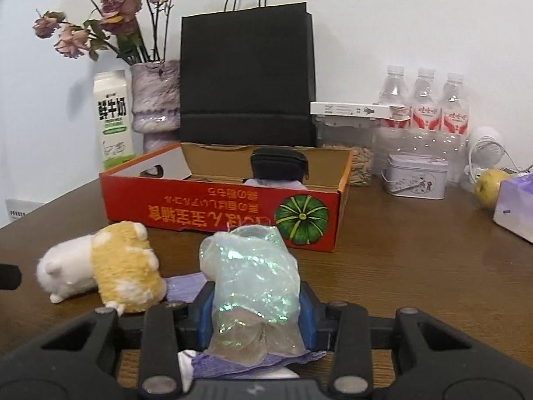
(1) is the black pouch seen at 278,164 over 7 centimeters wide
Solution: Nope.
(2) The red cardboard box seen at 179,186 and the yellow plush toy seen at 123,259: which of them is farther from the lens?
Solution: That's the red cardboard box.
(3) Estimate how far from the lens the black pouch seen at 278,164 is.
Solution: Approximately 40.3 centimeters.
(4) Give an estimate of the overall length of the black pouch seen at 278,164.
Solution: close to 7.3 centimeters
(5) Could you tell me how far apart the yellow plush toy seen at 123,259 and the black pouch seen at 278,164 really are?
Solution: roughly 22.9 centimeters
